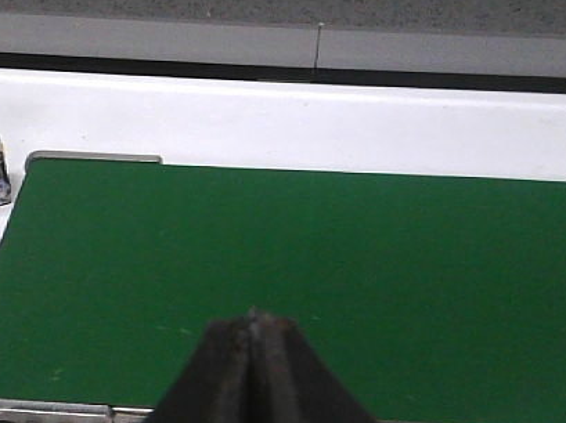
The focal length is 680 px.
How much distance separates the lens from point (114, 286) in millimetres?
333

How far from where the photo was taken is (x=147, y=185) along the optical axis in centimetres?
37.7

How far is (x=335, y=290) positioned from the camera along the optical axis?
339 mm

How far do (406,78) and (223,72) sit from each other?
14.8 centimetres

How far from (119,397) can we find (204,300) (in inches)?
2.44

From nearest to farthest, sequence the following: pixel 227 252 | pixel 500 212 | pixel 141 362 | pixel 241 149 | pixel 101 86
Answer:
pixel 141 362 < pixel 227 252 < pixel 500 212 < pixel 241 149 < pixel 101 86

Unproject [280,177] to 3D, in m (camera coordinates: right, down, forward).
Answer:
(-0.002, -0.019, 0.386)

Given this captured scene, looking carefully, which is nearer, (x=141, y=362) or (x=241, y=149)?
(x=141, y=362)

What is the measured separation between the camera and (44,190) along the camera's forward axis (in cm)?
37.1

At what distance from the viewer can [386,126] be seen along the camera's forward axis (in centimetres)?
52.1

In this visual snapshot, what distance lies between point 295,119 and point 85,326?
26.0 cm

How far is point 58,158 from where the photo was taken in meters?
0.385

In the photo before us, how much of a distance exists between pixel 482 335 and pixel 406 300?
38 mm

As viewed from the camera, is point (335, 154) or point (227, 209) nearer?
point (227, 209)

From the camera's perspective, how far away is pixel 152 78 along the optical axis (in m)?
0.547

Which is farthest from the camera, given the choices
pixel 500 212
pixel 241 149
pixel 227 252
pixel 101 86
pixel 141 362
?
pixel 101 86

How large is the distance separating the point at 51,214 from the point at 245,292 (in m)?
0.115

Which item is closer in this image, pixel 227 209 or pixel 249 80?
pixel 227 209

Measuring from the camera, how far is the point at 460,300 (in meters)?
0.338

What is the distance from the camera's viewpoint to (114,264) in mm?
342

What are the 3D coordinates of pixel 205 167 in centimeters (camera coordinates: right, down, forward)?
(-4.5, -2.5, 38.8)

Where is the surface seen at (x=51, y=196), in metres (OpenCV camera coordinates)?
(-0.127, -0.008, 0.368)

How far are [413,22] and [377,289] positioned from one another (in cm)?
24.7
